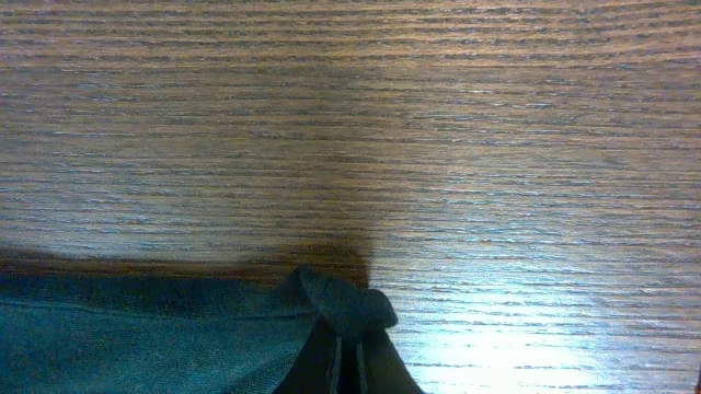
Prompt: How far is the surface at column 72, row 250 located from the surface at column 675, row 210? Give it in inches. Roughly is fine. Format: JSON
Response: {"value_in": 6}

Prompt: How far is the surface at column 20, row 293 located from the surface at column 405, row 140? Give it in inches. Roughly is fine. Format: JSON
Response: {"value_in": 4}

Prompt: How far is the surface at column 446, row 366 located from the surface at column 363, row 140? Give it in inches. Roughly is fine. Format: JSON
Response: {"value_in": 3}

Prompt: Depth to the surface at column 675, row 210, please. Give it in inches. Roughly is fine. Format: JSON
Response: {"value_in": 4}

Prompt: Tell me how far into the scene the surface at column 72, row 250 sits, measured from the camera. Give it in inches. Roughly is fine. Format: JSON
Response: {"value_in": 4}

